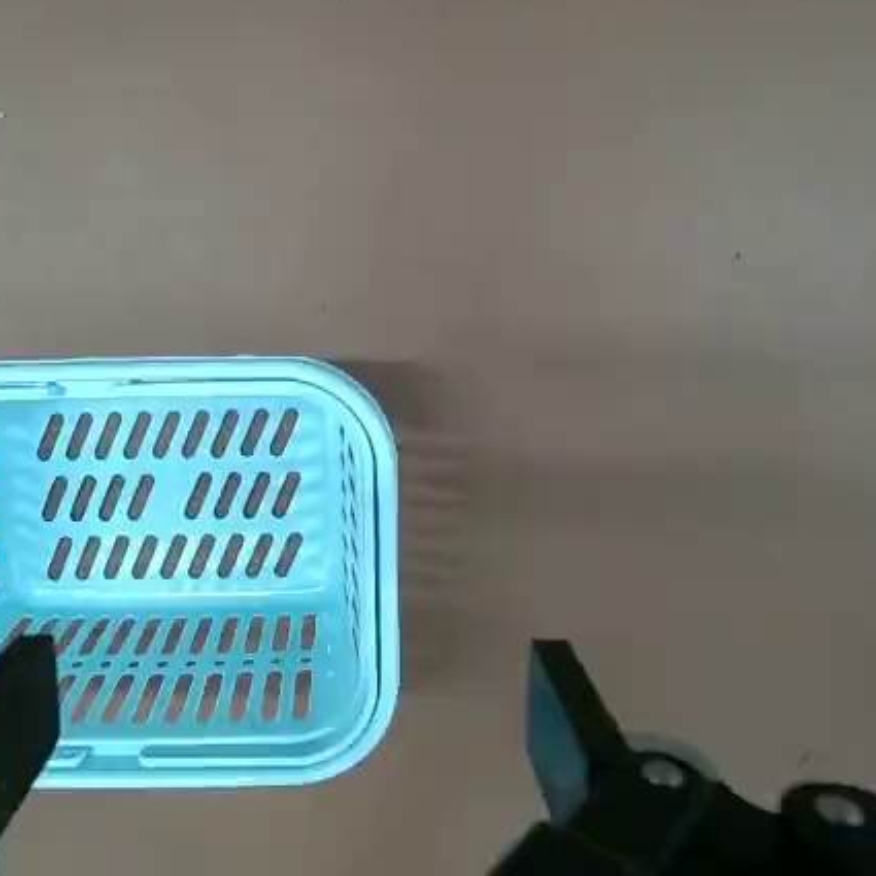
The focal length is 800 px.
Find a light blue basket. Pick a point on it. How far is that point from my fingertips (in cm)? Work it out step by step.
Where the fingertips would meet: pixel (297, 652), depth ≈ 15.6 cm
Light blue basket: pixel (182, 520), depth ≈ 60.4 cm
Forward = object depth − fingertip depth = 60.4 − 15.6 = 44.8 cm
Right of the fingertips ≈ -11.0 cm
Down from the fingertips ≈ 4.6 cm
Straight-line distance = √(forward² + right² + down²) = √(44.8² + (-11.0)² + 4.6²) = 46.4 cm
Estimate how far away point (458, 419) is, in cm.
59.1
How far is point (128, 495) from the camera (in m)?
0.60
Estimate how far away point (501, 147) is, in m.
0.56
